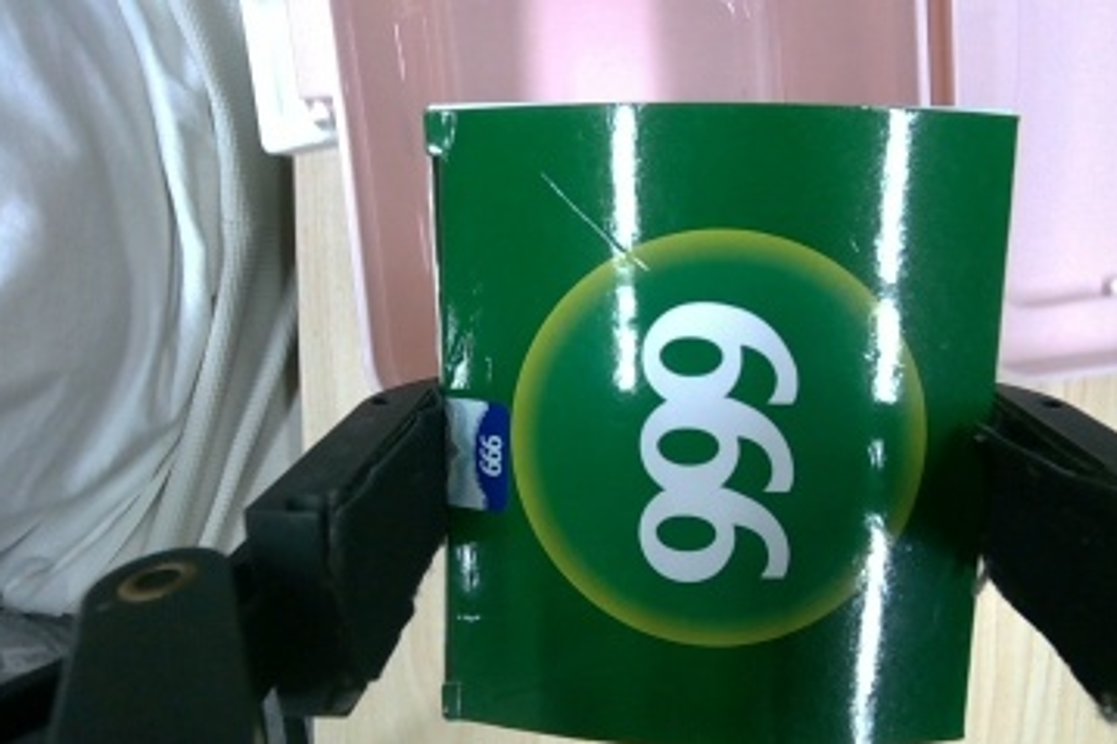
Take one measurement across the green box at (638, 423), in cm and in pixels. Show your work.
Real size ≈ 6.6 cm
Endpoints: (452, 423), (975, 423)
Apparent size = 975 − 452 = 523 px
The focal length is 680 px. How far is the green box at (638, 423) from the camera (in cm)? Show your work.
Depth = focal length × real size / apparent size = 680 × 6.6 / 523 = 8.6 cm
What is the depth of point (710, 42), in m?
0.30
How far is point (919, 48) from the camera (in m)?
0.30
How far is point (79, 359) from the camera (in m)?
0.31
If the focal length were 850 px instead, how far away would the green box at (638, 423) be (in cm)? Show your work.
Depth = focal length × real size / apparent size = 850 × 6.6 / 523 = 10.7 cm
